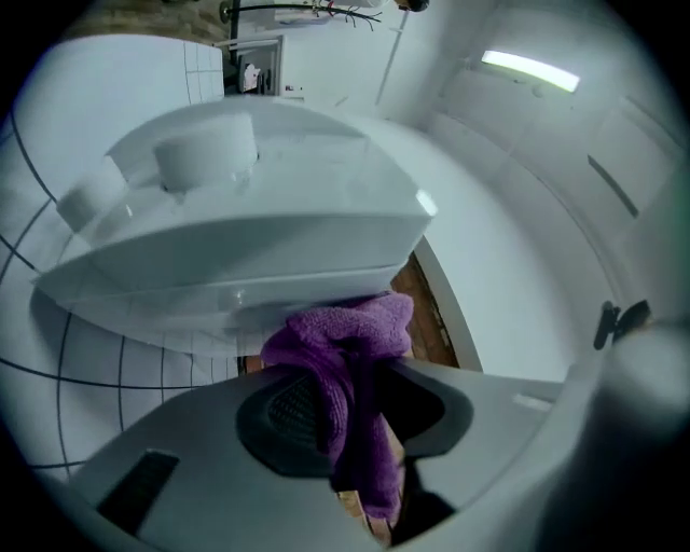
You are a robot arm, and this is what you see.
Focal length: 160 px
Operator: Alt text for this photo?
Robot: A gripper holds a purple cloth near a glossy white surface in a fisheye view.
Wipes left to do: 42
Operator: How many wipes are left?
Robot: 42 wipes
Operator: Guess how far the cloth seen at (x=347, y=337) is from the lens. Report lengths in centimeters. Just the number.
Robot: 8.4
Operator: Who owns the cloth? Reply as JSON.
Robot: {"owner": null, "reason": "can't tell from the photo"}
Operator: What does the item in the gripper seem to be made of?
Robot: Soft, fuzzy fabric
